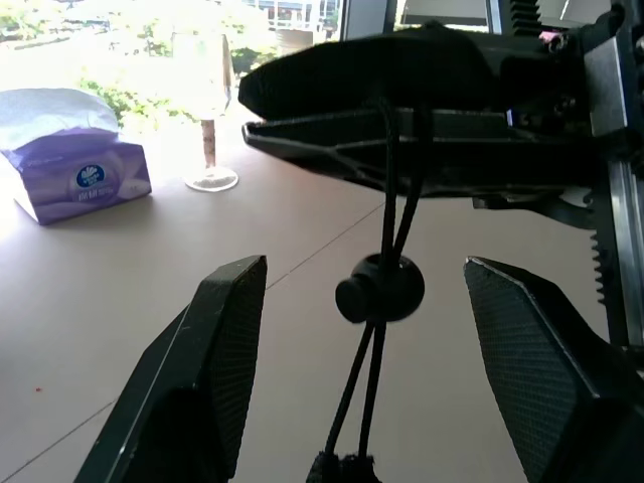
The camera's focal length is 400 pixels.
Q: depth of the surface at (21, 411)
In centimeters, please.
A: 22.0
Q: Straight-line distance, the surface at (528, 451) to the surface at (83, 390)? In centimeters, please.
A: 24.8
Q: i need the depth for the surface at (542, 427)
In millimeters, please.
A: 65
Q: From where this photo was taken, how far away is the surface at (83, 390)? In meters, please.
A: 0.233
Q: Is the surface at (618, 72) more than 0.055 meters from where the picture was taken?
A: yes
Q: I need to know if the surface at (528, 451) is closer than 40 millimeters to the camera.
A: no
